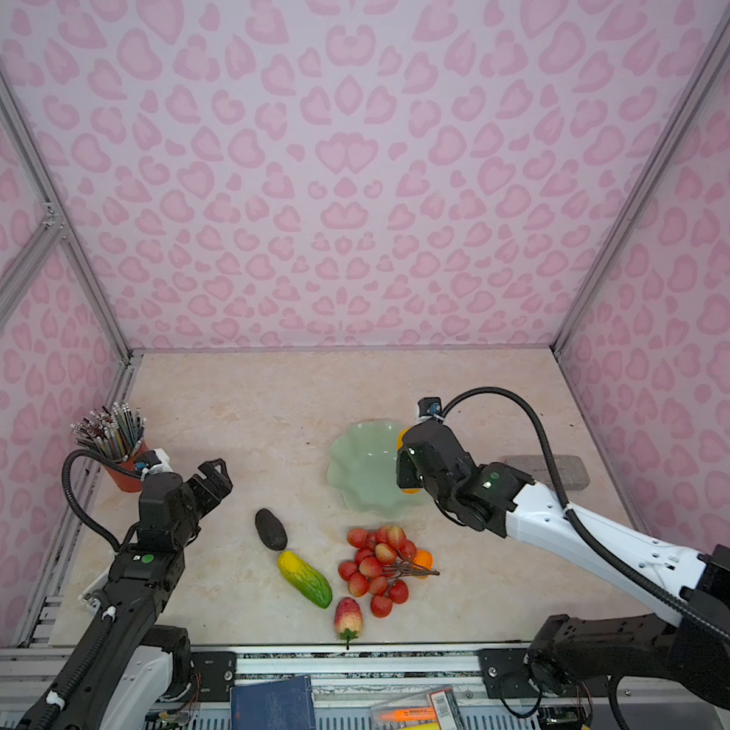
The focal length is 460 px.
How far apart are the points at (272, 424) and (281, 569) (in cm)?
35.4
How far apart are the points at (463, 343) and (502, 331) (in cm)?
10.6
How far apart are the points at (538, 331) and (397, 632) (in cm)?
86.3
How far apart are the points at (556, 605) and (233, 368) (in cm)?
88.2
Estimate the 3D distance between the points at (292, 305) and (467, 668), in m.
0.849
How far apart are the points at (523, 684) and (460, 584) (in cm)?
17.1
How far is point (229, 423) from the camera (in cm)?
108.7
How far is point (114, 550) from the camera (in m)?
0.637
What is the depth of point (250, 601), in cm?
83.0
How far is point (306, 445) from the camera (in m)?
1.044
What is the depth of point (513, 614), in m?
0.812
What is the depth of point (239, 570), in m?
0.865
